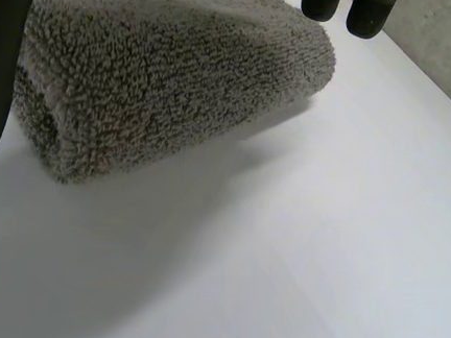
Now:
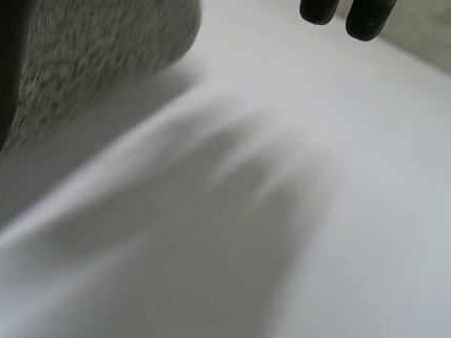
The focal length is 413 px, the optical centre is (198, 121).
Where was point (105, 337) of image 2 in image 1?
[97, 229]
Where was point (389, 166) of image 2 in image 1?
[386, 174]
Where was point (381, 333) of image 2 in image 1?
[335, 307]
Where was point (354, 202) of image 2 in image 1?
[344, 194]
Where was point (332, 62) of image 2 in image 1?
[362, 66]
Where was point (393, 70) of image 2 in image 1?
[415, 93]
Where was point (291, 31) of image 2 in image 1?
[333, 27]
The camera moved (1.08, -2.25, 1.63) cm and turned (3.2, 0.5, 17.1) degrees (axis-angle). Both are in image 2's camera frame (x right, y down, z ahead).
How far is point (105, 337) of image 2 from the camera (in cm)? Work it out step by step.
Same point in image 1: (97, 229)
Lens distortion: small
Corrected for the turn = (97, 229) rotated by (-3.2, -0.5, -17.1) degrees = (132, 280)
Parallax in y = 280 - 337 = -57 px
Pixels from centre = 280 - 121 = 159 px
Depth = (focal length × move down - pixels from centre × move ahead) / parallax = (413 × (-2.25) - 159 × 1.63) / (-57) = (-929.25 - 259.17) / (-57) = -1188.42 / (-57) = 20.8 cm
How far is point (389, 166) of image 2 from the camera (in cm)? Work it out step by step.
Same point in image 1: (386, 174)
Lens distortion: small
Corrected for the turn = (386, 174) rotated by (-3.2, -0.5, -17.1) degrees = (393, 140)
Parallax in y = 140 - 166 = -26 px
Pixels from centre = 140 - 121 = 19 px
Depth = (focal length × move down - pixels from centre × move ahead) / parallax = (413 × (-2.25) - 19 × 1.63) / (-26) = (-929.25 - 30.97) / (-26) = -960.22 / (-26) = 36.9 cm
